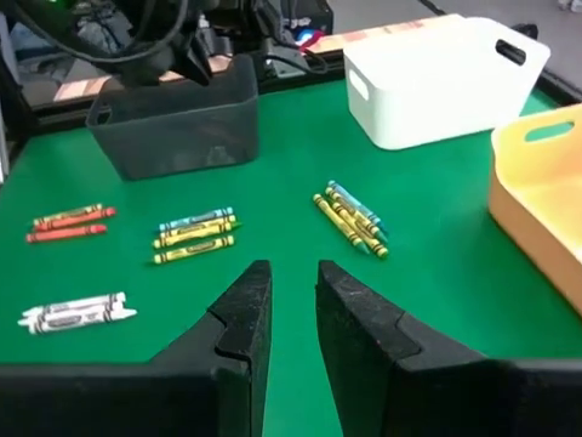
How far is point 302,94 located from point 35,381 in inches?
23.37

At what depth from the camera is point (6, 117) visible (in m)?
0.56

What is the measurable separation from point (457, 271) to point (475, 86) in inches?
8.23

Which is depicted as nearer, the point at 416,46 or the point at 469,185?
the point at 469,185

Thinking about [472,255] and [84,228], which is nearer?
[472,255]

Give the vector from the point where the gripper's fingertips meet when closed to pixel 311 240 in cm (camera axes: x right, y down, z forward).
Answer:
(1.6, 0.3, 26.9)

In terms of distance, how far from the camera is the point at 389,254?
359 mm

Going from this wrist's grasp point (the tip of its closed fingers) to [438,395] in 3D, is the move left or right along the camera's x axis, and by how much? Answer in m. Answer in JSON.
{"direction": "right", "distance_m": 0.016}

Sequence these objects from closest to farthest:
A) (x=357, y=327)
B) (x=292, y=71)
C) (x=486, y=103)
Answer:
(x=357, y=327) < (x=486, y=103) < (x=292, y=71)

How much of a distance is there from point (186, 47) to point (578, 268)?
0.40 meters

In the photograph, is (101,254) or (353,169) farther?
(353,169)

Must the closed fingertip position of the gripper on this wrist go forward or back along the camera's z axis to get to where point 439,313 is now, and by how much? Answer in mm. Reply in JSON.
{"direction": "forward", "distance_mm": 204}

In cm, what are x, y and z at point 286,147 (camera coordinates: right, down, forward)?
(-0.6, -8.8, 49.4)

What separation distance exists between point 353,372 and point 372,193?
0.35 m

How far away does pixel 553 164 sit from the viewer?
38.6 centimetres

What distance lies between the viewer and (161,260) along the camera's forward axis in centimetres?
37.1

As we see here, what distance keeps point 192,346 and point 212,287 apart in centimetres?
29.4

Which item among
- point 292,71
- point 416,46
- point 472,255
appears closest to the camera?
point 472,255

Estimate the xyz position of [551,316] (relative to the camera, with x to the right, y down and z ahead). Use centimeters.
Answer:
(19.2, 7.2, 30.5)

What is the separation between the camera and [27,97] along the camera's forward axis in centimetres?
68.2

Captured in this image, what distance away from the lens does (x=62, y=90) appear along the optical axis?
2.284ft

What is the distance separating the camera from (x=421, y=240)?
0.37 metres

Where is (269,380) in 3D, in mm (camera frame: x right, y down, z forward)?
(-16, 116, 284)

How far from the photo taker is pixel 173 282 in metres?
0.36

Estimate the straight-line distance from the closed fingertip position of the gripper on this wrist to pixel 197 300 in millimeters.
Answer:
250

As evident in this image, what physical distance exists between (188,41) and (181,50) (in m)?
0.02

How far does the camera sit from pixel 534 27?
0.61 m
